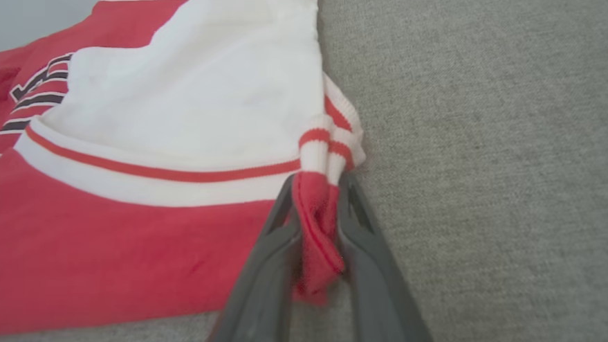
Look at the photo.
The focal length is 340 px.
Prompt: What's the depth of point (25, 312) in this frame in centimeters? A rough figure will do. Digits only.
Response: 12

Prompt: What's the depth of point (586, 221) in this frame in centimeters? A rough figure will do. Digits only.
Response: 9

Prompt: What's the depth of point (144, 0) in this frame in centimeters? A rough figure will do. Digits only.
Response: 25

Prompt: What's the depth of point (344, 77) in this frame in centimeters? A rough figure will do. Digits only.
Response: 15

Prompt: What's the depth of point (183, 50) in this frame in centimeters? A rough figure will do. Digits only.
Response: 17

